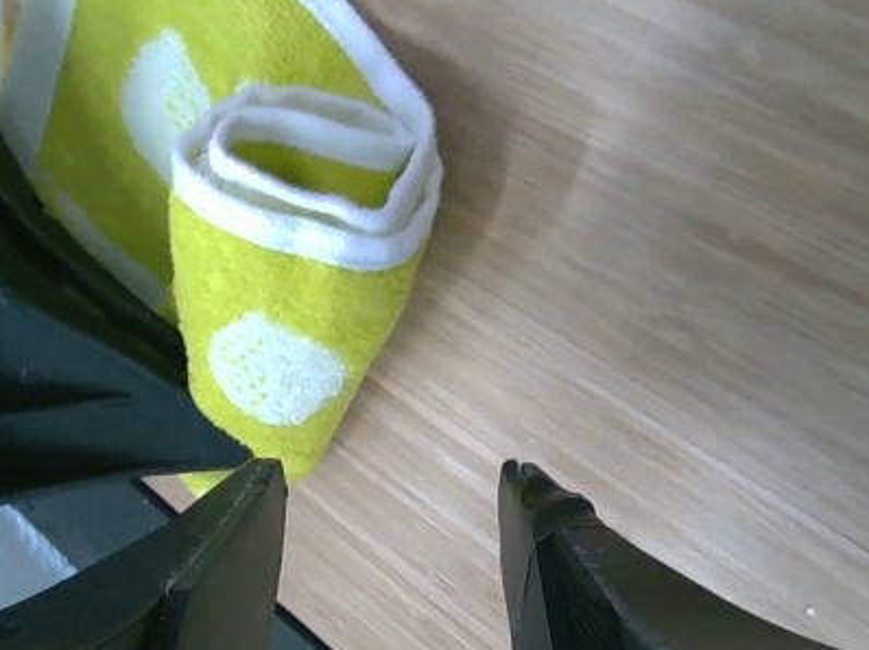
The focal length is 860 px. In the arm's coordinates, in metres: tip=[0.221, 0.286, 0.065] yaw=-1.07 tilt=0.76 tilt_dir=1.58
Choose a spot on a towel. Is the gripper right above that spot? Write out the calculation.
Towel: at (306, 169)
Where the gripper would land: (547, 363)
Error right in the picture ≈ -0.041 m
Error up in the picture ≈ 0.041 m
Picture right, in the arm's axes = (cos(yaw), sin(yaw)) = (cos(-1.07), sin(-1.07)) = (0.480, -0.877)
Picture up, in the arm's axes = (-sin(yaw), cos(yaw)) = (0.877, 0.480)
Move = error right · picture right + error up · picture up = -0.041 · (0.480, -0.877) + 0.041 · (0.877, 0.480) = (0.016, 0.056) m
Goal = tip + move = (0.221, 0.286) + (0.016, 0.056) = (0.237, 0.342) m
Length of the move = √(0.016² + 0.056²) = 0.058 m
Lined up (within 0.02 m)? 0.058 ≥ 0.02, so no
